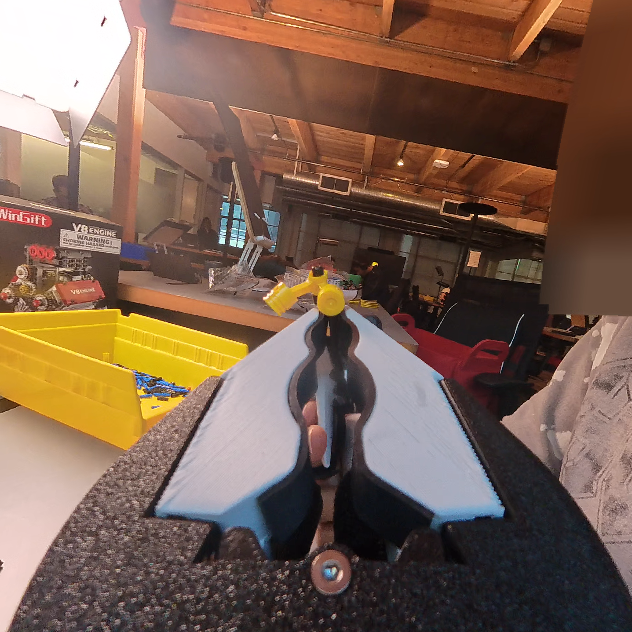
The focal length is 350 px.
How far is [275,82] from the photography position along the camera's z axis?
401.2 centimetres

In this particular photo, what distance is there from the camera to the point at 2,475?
1.116 ft

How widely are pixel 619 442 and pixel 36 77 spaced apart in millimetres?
858

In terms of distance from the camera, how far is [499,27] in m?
3.425

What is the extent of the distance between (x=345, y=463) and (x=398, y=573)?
17.0cm

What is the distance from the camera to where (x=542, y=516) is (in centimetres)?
5.8

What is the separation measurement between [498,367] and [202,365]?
0.946 metres

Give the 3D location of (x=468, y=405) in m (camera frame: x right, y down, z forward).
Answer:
(0.038, 0.023, 0.084)

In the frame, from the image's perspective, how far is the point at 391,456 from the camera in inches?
2.80

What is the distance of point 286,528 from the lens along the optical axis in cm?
7.0

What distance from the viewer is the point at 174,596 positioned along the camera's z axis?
0.154 feet

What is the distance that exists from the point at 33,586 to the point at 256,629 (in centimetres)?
3.6

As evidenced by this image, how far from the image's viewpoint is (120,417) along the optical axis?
39.7 cm

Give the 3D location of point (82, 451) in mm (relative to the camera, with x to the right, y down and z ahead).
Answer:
(-255, 153, 396)

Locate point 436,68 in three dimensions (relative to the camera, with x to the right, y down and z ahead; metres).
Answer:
(1.175, -2.322, 3.544)

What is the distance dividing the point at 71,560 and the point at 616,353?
37.3cm

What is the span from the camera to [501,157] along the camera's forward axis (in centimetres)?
391.1
